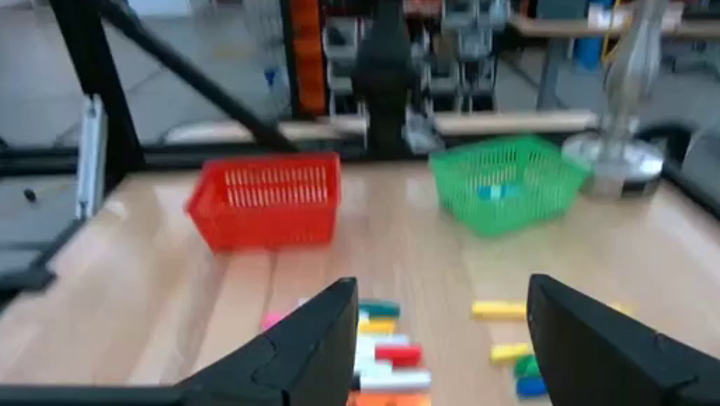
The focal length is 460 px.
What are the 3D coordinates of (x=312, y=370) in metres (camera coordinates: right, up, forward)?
(-0.007, -0.025, 0.068)

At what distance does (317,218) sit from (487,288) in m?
0.179

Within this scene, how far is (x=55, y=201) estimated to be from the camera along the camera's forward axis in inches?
89.62

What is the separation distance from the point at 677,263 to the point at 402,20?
1.383 ft

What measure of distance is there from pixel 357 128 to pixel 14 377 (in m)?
0.520

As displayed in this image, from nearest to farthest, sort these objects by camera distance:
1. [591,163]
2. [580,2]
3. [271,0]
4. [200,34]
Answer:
[591,163], [580,2], [271,0], [200,34]

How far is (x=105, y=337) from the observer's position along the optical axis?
1.255 feet

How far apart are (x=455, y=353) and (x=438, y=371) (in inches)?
0.92

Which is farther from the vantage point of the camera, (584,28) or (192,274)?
(584,28)

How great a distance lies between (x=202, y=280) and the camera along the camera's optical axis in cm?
44.1

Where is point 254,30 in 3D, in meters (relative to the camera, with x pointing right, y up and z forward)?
(-0.582, 0.964, 2.609)

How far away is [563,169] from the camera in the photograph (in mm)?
519

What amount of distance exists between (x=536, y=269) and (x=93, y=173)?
1.713 ft

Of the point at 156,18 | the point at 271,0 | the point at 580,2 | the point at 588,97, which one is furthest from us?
the point at 156,18

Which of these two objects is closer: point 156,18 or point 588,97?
point 588,97

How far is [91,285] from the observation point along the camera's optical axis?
1.449 feet

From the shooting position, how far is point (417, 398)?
0.297 metres

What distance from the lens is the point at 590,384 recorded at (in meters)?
0.074

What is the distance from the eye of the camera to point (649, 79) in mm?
501

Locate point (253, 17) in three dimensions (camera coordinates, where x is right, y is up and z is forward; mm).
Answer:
(-579, 1016, 2564)

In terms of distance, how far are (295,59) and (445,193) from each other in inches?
85.86

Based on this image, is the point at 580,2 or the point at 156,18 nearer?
the point at 580,2

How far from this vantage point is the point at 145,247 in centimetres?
49.3
